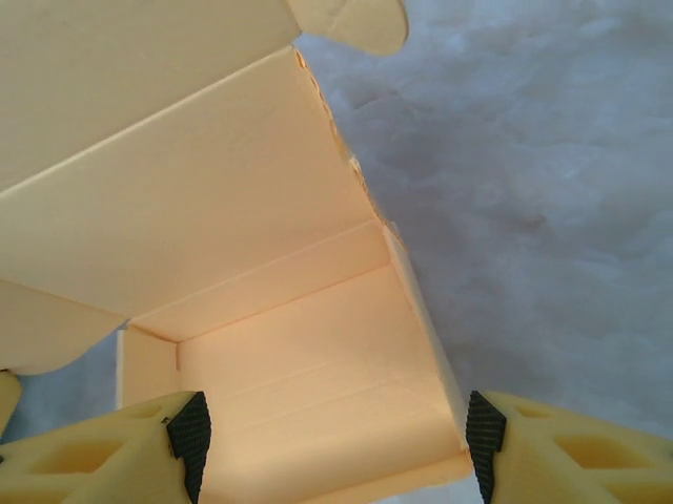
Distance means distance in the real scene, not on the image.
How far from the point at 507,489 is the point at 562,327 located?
5.16 inches

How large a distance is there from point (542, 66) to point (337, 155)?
0.173m

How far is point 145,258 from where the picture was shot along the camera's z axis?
164 mm

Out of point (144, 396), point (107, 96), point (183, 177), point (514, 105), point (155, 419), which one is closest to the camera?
point (155, 419)

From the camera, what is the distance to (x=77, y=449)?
7.0 centimetres

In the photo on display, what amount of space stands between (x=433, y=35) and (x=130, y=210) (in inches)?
9.39

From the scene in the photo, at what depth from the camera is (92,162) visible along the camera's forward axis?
0.385 feet

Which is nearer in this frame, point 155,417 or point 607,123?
point 155,417

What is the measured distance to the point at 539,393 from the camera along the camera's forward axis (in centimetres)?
17.8

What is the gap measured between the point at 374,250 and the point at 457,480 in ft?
0.361

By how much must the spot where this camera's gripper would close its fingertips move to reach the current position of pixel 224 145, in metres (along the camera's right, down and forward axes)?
(-0.035, -0.069, 0.032)

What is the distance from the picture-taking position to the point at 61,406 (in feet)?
0.914

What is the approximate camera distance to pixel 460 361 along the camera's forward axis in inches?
7.69

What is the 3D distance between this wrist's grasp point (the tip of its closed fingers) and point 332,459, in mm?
122

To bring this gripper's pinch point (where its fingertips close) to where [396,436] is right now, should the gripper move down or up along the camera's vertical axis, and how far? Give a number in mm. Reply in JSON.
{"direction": "down", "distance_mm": 49}

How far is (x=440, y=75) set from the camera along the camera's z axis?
0.870 ft

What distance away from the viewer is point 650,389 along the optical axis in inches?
6.47

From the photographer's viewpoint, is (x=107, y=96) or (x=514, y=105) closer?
(x=107, y=96)

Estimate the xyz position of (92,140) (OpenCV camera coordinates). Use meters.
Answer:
(-0.066, -0.032, 0.111)

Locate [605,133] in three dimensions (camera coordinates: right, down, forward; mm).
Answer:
(138, -63, 211)

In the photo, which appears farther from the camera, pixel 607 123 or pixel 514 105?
pixel 514 105

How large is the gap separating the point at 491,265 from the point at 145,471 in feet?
0.592

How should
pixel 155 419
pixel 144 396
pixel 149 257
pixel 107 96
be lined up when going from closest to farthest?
pixel 155 419, pixel 107 96, pixel 149 257, pixel 144 396

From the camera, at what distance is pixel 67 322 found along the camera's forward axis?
18.0 cm

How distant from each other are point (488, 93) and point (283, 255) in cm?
16.0

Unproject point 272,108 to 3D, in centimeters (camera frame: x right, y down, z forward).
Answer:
(-1.8, -4.2, 11.8)

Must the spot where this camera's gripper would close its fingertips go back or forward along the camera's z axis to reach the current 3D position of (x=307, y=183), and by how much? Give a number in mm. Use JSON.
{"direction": "forward", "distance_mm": 57}
